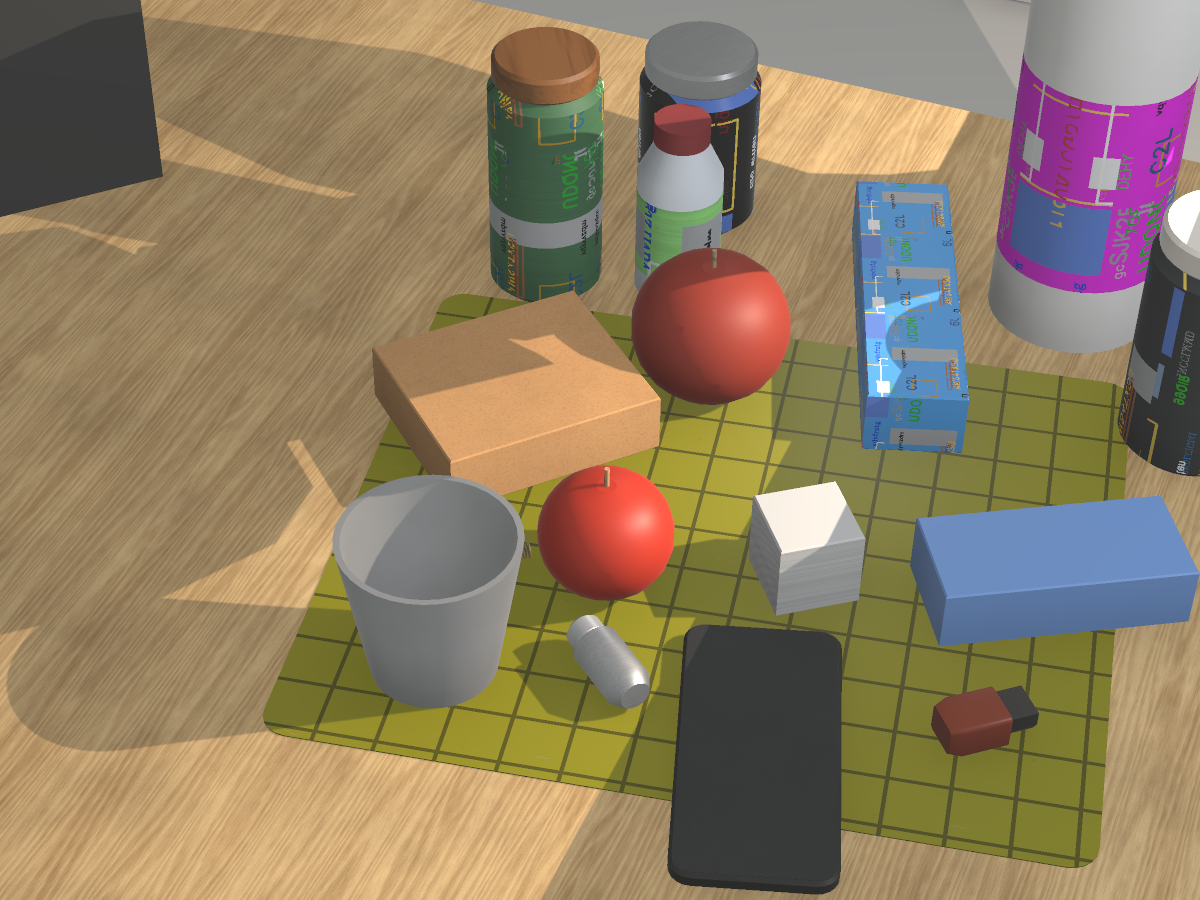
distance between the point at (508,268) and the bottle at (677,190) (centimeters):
10.3
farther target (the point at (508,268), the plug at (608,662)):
point at (508,268)
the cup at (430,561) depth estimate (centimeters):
111.3
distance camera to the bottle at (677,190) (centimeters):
127.1
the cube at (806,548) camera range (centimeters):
111.2
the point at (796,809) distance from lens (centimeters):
103.5
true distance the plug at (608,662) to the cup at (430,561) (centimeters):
9.8
